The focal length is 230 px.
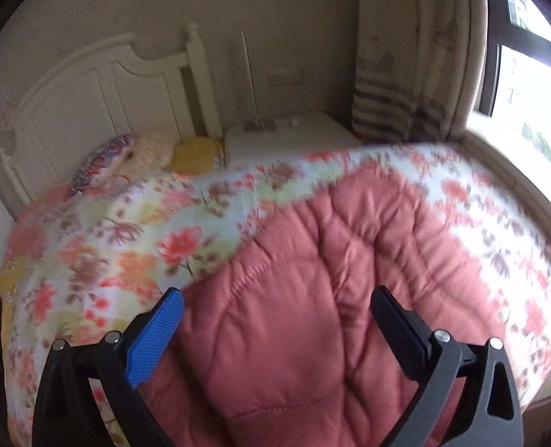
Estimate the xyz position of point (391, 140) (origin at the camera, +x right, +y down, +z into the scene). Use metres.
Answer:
(0.476, -0.343, 0.802)

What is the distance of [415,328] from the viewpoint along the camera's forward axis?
0.228 feet

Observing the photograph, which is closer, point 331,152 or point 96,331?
point 96,331

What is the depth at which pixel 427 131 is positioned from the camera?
1.995 feet

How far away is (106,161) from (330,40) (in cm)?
110.1

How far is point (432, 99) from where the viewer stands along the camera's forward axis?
1.733 ft

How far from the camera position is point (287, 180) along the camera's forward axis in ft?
1.340

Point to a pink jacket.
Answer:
(314, 333)

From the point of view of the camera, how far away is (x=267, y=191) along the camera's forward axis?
1.283ft

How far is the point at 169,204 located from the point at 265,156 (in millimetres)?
475

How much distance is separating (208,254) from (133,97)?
37.11 inches

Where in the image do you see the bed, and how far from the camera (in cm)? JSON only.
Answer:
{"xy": [112, 248], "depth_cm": 28.5}

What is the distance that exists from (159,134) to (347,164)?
856 mm

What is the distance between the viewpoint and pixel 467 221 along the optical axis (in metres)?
0.293

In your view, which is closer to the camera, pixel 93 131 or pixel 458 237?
pixel 458 237

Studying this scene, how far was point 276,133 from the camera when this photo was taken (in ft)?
2.940

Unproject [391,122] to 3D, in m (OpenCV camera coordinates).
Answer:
(0.473, -0.412, 0.772)

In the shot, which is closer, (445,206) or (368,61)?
(445,206)

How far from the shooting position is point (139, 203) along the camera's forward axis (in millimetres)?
364
